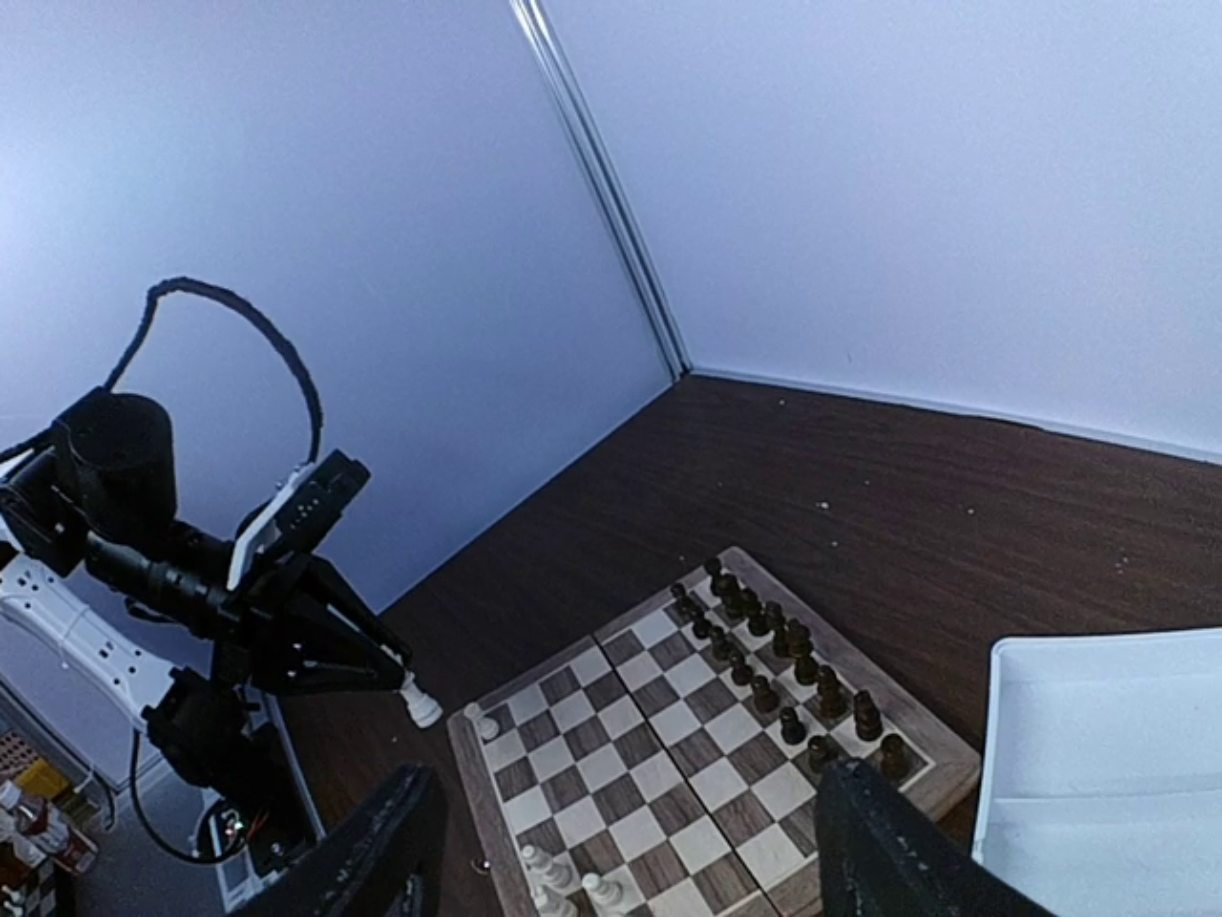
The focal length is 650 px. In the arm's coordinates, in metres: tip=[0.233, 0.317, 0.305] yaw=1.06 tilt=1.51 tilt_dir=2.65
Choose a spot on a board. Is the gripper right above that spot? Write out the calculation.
Board: pixel (634, 763)
Spot straight below the gripper: below the image
Error right in the image ≈ -0.097 m
Error up in the image ≈ 0.201 m
Image right, in the arm's axes = (cos(yaw), sin(yaw)) = (cos(1.06), sin(1.06)) = (0.489, 0.872)
Image up, in the arm's axes = (-sin(yaw), cos(yaw)) = (-0.872, 0.489)
Move = error right × image right + error up × image up = -0.097 × (0.489, 0.872) + 0.201 × (-0.872, 0.489) = (-0.223, 0.014) m
New position = tip + move = (0.233, 0.317) + (-0.223, 0.014) = (0.010, 0.331) m
Distance to move = √((-0.223)² + 0.014²) = 0.223 m
Lined up (within 0.02 m)? 0.223 ≥ 0.02, so no
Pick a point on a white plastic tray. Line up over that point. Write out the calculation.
White plastic tray: pixel (1100, 788)
Spot straight below the gripper: below the image
Error right in the image ≈ 0.175 m
Error up in the image ≈ 0.089 m
Image right, in the arm's axes = (cos(yaw), sin(yaw)) = (cos(1.06), sin(1.06)) = (0.489, 0.872)
Image up, in the arm's axes = (-sin(yaw), cos(yaw)) = (-0.872, 0.489)
Move = error right × image right + error up × image up = 0.175 × (0.489, 0.872) + 0.089 × (-0.872, 0.489) = (0.008, 0.196) m
New position = tip + move = (0.233, 0.317) + (0.008, 0.196) = (0.241, 0.513) m
Distance to move = √(0.008² + 0.196²) = 0.196 m
Already lined up (within 0.02 m)? 0.196 ≥ 0.02, so no
